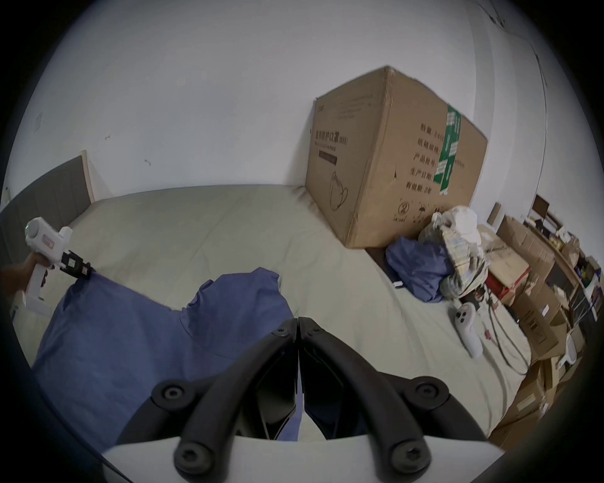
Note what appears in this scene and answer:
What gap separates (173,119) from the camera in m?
0.62

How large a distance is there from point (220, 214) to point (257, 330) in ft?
1.47

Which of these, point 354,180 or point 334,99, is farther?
point 334,99

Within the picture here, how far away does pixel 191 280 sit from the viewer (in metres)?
0.32

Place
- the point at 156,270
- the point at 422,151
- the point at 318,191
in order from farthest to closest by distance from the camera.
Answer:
1. the point at 318,191
2. the point at 422,151
3. the point at 156,270

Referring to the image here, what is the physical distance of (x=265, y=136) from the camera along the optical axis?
2.619ft

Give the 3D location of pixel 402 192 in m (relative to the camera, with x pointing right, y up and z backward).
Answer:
(0.268, 0.131, -0.419)

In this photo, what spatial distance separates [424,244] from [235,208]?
623 millimetres

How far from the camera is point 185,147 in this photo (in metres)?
0.72

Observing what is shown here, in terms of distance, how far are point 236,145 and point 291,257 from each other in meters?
0.71

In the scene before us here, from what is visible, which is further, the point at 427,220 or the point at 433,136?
the point at 427,220

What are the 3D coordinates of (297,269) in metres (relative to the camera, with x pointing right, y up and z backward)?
(-0.010, -0.062, -0.396)

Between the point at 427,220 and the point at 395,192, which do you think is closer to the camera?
the point at 395,192

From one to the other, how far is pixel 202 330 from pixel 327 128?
2.409 ft

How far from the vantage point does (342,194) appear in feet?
1.71

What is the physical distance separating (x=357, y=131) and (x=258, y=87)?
629 mm

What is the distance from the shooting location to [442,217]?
445 millimetres

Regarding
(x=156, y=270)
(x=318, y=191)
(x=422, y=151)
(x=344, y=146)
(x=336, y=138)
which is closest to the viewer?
(x=156, y=270)

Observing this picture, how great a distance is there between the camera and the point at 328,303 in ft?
1.07

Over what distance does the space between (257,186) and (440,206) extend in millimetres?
805

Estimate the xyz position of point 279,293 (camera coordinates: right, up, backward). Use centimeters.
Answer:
(-4.3, -9.5, -32.3)

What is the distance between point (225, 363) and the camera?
0.20m

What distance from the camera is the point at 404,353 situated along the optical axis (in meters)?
0.24
